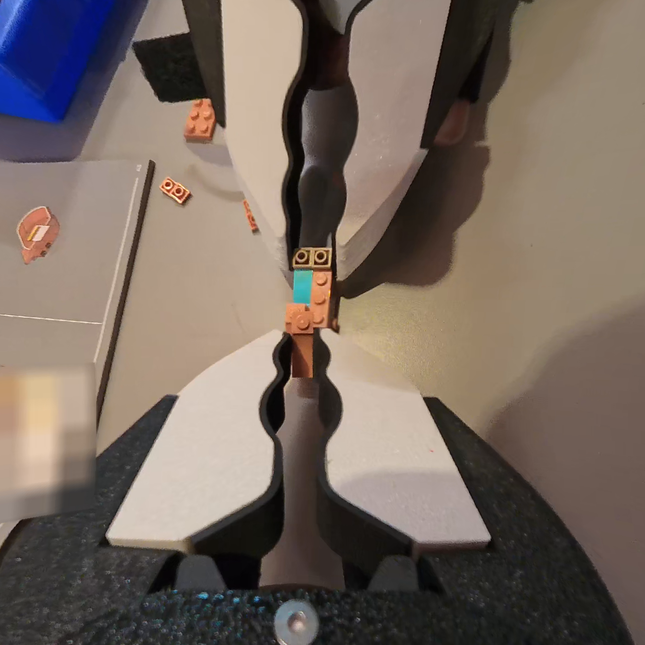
Input: What's the spatial distance between the small brick assembly located at x=312, y=300 and the bench located at x=584, y=354 in centimetres?
Output: 10.7 centimetres
Input: How far back from the lens is the bench located at x=584, y=354 in centimetres?
Output: 15.3 centimetres
Input: closer one? the small brick assembly located at x=312, y=300 / pixel x=210, y=287
Output: The small brick assembly located at x=312, y=300
Input: please estimate depth for pixel x=249, y=281
Measure in centimetres.
Output: 18.6 centimetres
Input: depth of pixel x=607, y=437
Measure in centimetres.
Output: 14.2 centimetres
Input: Quick sanity check: pixel x=158, y=241 more than 10 centimetres out from the camera? Return a boolean.
Output: True
Input: How much is the distance from pixel x=249, y=281 to pixel x=210, y=287 in centimetres?
Output: 2.0 centimetres
Input: Which is farther out, pixel x=637, y=291 or pixel x=91, y=101?
Output: Pixel x=91, y=101
